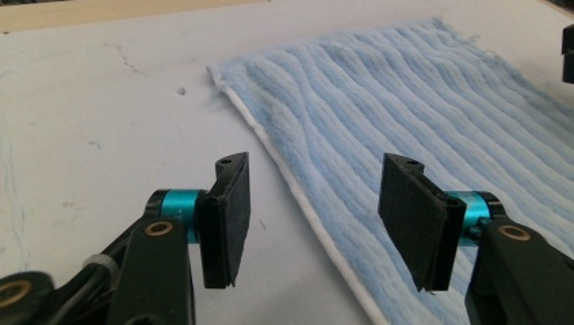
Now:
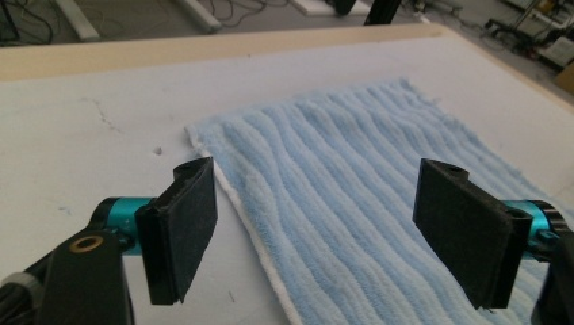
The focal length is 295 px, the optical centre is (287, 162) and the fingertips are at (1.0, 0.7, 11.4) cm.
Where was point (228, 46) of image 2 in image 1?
out of view
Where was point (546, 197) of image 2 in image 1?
out of view
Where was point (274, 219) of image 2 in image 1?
[303, 150]
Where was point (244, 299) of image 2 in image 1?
[275, 228]
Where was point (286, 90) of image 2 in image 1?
[309, 31]
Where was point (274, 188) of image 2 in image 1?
[301, 121]
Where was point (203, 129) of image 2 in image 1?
[226, 69]
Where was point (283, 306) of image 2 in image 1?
[316, 232]
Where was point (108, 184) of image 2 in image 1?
[136, 122]
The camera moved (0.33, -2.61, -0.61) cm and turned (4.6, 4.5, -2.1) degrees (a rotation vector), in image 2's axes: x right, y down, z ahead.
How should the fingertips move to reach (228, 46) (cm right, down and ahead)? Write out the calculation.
Same point in image 1: out of view, so can't triangulate
Depth by eye ≈ 29.7 cm
Right of the camera = (x - centre x) · depth / focal length = (228 - 287) · 29.7 / 295 = -5.9 cm
Down from the camera = (y - centre y) · depth / focal length = (46 - 162) · 29.7 / 295 = -11.7 cm
Offset = (right, down, depth) - fingertips = (-5.9, -11.7, 29.7) - (1.0, 0.7, 11.4) = (-6.9, -12.4, 18.3) cm
Between the fingers? no
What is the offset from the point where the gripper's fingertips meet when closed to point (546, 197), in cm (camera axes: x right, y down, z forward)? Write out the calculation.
Same point in image 1: out of view, so can't triangulate
Depth by eye ≈ 26.2 cm
Right of the camera ≈ 23.3 cm
Down from the camera ≈ 3.1 cm
Offset = (right, down, depth) - fingertips = (23.3, 3.1, 26.2) - (1.0, 0.7, 11.4) = (22.3, 2.4, 14.8) cm
Between the fingers? no
